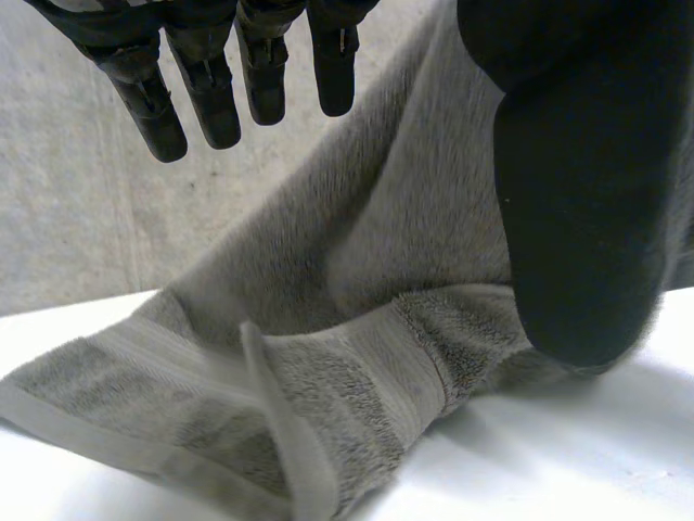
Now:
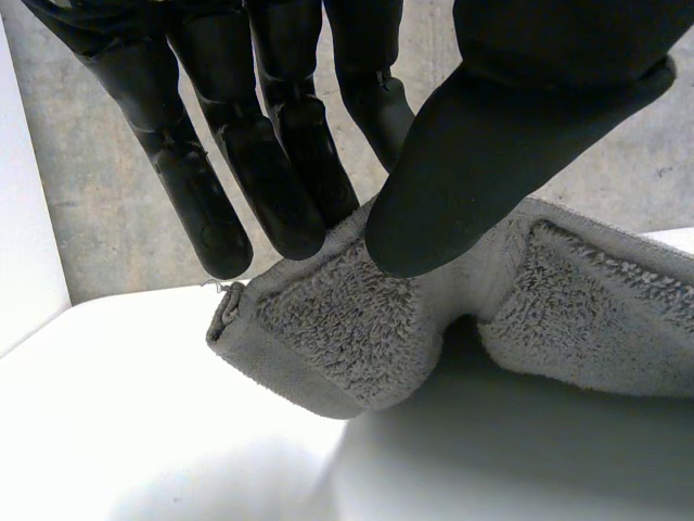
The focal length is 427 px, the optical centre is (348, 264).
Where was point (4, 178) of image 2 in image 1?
out of view
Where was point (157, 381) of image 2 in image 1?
out of view
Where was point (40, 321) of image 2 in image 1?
out of view
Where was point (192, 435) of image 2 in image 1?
out of view
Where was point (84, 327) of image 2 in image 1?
out of view
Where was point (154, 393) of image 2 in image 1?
out of view
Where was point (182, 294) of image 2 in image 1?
out of view
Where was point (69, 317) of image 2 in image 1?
out of view
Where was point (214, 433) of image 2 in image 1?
out of view
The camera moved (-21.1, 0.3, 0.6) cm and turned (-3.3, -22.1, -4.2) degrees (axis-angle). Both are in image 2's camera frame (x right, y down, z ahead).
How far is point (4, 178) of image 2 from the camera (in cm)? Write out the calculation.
Match in image 1: out of view, so can't triangulate
Depth ~ 49.2 cm
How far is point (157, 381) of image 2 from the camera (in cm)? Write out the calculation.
Match in image 1: out of view, so can't triangulate
Depth ~ 34.8 cm
